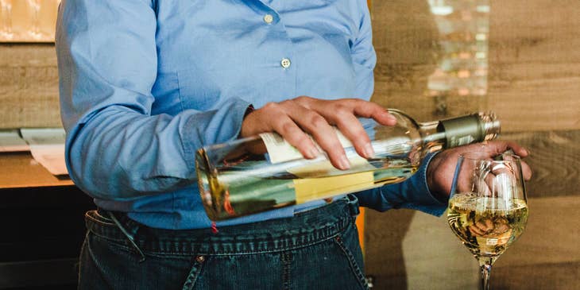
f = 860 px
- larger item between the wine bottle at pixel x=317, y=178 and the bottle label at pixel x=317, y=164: The wine bottle.
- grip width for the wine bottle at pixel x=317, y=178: 6.4 centimeters.
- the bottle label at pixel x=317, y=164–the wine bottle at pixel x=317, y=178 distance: 2.5 centimeters.
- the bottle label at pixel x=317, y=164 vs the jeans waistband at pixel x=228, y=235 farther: The jeans waistband.
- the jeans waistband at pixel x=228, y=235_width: 3.5 centimeters.
